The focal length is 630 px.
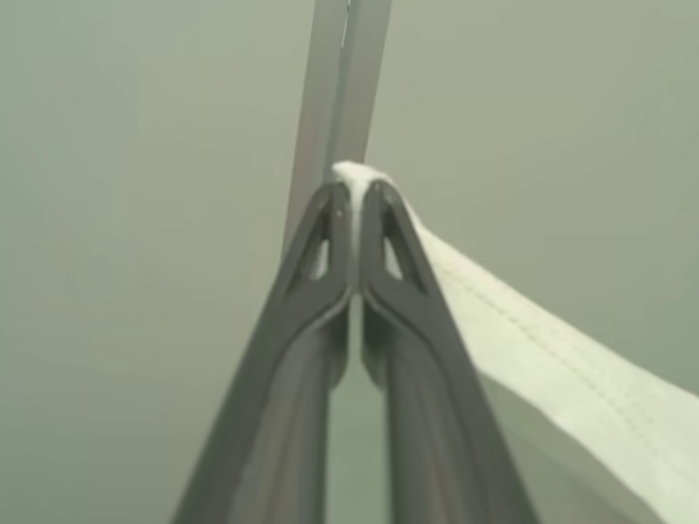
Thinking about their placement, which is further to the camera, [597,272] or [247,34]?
[597,272]

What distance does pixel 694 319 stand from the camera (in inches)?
34.25

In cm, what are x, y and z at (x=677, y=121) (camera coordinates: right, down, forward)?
(38.8, -16.6, 72.2)

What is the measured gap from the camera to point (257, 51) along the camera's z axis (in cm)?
53.3

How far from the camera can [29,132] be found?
0.495 meters

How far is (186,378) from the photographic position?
0.631 m

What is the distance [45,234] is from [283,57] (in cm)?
25.9

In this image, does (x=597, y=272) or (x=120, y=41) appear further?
(x=597, y=272)

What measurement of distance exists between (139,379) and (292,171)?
249 mm

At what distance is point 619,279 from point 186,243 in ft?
1.760

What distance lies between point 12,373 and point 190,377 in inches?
6.31

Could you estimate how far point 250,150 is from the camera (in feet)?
1.867

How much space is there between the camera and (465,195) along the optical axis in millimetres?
672

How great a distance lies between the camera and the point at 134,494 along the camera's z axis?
26.23 inches

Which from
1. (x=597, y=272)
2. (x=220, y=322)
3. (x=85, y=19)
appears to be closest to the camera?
(x=85, y=19)

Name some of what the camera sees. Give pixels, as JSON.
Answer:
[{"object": "white hem", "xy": [639, 455]}]

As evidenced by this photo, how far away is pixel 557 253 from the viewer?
745 millimetres

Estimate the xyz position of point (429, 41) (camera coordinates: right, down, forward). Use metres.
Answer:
(0.079, -0.216, 0.584)
